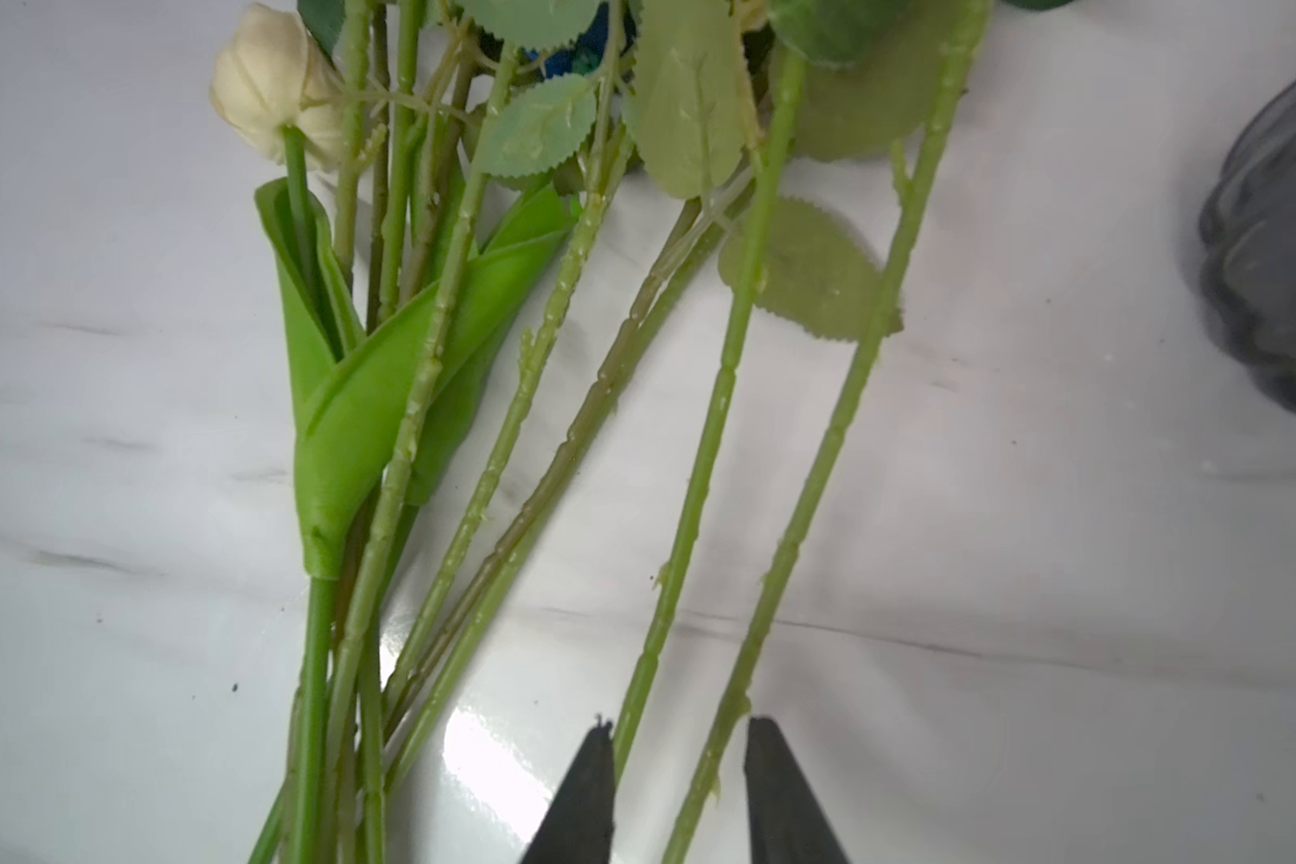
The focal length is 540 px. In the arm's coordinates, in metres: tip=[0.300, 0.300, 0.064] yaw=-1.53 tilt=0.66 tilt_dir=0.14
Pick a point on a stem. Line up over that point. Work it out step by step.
Stem: at (642, 684)
Spot straight below the gripper: (694, 699)
Error right in the image ≈ -0.014 m
Error up in the image ≈ 0.004 m
Image right, in the arm's axes = (cos(yaw), sin(yaw)) = (cos(-1.53), sin(-1.53)) = (0.041, -0.999)
Image up, in the arm's axes = (-sin(yaw), cos(yaw)) = (0.999, 0.041)
Move = error right × image right + error up × image up = -0.014 × (0.041, -0.999) + 0.004 × (0.999, 0.041) = (0.003, 0.014) m
Target = tip + move = (0.300, 0.300) + (0.003, 0.014) = (0.303, 0.314) m
Length of the move = √(0.003² + 0.014²) = 0.014 m
Lined up already (within 0.02 m)? 0.014 < 0.02, so yes
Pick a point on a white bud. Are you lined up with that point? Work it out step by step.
White bud: at (275, 88)
Spot straight below the gripper: (694, 699)
Error right in the image ≈ -0.116 m
Error up in the image ≈ 0.156 m
Image right, in the arm's axes = (cos(yaw), sin(yaw)) = (cos(-1.53), sin(-1.53)) = (0.041, -0.999)
Image up, in the arm's axes = (-sin(yaw), cos(yaw)) = (0.999, 0.041)
Move = error right × image right + error up × image up = -0.116 × (0.041, -0.999) + 0.156 × (0.999, 0.041) = (0.151, 0.122) m
Target = tip + move = (0.300, 0.300) + (0.151, 0.122) = (0.451, 0.422) m
Length of the move = √(0.151² + 0.122²) = 0.194 m
Lined up (within 0.02 m)? 0.194 ≥ 0.02, so no
